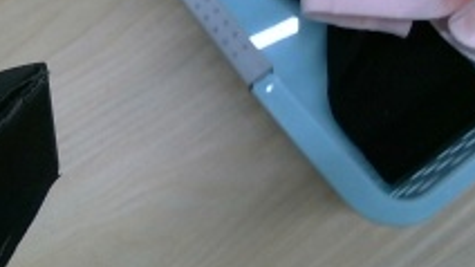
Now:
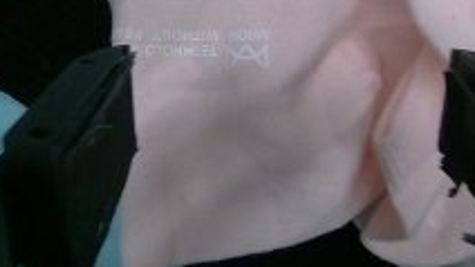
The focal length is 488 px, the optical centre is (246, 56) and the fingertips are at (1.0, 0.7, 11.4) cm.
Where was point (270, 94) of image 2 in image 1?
out of view
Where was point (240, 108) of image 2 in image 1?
out of view
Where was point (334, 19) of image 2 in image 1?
out of view
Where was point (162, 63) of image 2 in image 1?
out of view
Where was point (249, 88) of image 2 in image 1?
out of view
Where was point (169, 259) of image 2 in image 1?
[331, 8]
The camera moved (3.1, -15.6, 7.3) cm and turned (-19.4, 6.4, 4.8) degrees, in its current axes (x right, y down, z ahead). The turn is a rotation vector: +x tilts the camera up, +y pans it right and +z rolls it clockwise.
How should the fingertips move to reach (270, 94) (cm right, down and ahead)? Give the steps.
In image 1: out of view, so can't triangulate
Depth ≈ 13.1 cm
Right of the camera = (x - centre x) · depth / focal length = (270 - 246) · 13.1 / 488 = 0.6 cm
Down from the camera = (y - centre y) · depth / focal length = (94 - 56) · 13.1 / 488 = 1.0 cm
From the fingertips = (right, down, depth) - fingertips = (0.6, 1.0, 13.1) - (1.0, 0.7, 11.4) = (-0.4, 0.3, 1.7) cm
Between the fingers? no
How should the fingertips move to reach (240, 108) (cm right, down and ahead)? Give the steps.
In image 1: out of view, so can't triangulate
Depth ≈ 13.2 cm
Right of the camera = (x - centre x) · depth / focal length = (240 - 246) · 13.2 / 488 = -0.2 cm
Down from the camera = (y - centre y) · depth / focal length = (108 - 56) · 13.2 / 488 = 1.4 cm
From the fingertips = (right, down, depth) - fingertips = (-0.2, 1.4, 13.2) - (1.0, 0.7, 11.4) = (-1.2, 0.7, 1.8) cm
Between the fingers? no
